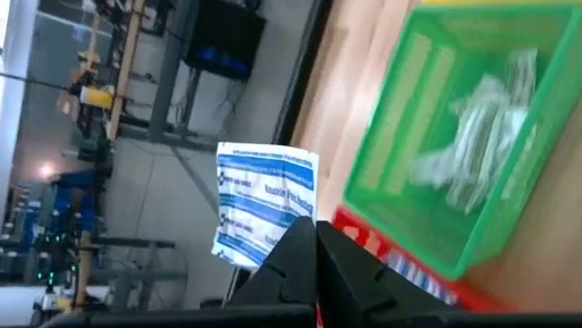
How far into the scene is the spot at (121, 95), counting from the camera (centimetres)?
The depth is 228.1 cm.
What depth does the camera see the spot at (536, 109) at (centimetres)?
Depth: 18.0 cm.
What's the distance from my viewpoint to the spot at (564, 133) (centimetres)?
Its depth is about 22.0 cm.
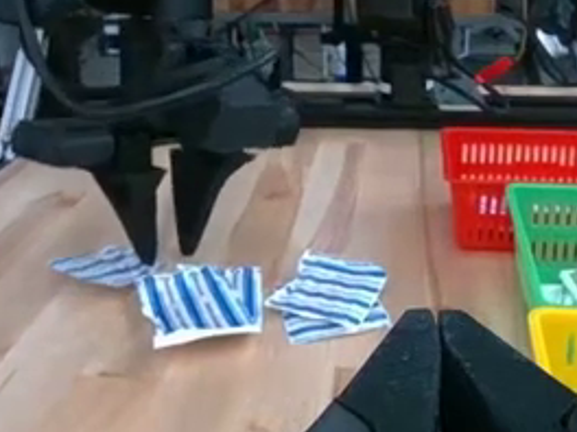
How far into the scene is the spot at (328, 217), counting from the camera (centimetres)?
The depth is 54.6 cm.
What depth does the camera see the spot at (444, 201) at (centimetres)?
Depth: 56.4 cm.
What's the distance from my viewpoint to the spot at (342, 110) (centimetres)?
Its depth is about 75.4 cm.
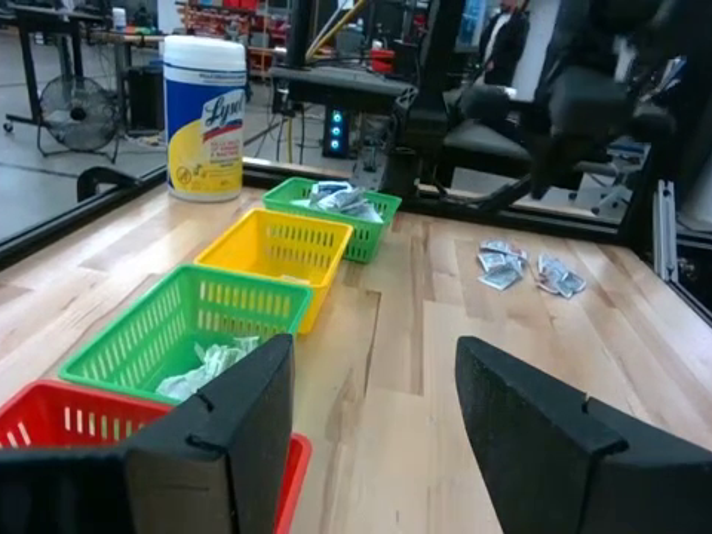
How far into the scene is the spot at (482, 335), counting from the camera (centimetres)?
The depth is 48.1 cm.
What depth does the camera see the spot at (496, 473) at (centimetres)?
Depth: 8.7 cm.
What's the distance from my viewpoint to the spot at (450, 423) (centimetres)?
Its depth is about 36.8 cm.
